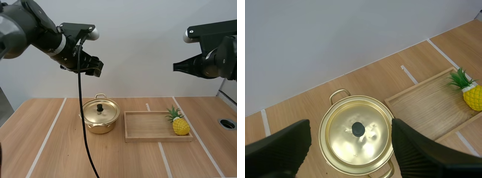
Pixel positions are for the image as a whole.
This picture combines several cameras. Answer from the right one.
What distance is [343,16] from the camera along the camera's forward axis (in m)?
0.301

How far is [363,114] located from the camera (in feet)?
1.098

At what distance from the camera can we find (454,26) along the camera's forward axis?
587mm

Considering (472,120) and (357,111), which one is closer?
(357,111)

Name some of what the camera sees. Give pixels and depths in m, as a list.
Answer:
- lidded pot [366, 143]: 0.303 m
- tray [426, 108]: 0.410 m
- pineapple [472, 97]: 0.377 m

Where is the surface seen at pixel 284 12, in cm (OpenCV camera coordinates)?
(-13.7, -12.7, 23.8)

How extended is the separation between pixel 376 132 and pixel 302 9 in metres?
0.277

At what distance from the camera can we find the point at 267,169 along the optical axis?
68mm

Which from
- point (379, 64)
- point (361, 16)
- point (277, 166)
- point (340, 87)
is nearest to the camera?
point (277, 166)

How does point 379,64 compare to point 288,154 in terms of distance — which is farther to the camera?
point 379,64

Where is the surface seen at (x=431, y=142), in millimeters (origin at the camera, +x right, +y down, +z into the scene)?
(34, 28, 73)

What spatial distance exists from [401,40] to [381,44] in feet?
0.274

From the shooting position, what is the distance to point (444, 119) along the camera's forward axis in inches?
15.43

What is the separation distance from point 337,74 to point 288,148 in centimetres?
38.9

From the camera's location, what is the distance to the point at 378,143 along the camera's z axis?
11.99 inches

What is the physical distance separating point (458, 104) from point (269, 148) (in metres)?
0.469

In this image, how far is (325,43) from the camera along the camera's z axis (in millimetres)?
334

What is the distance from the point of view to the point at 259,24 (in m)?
0.234
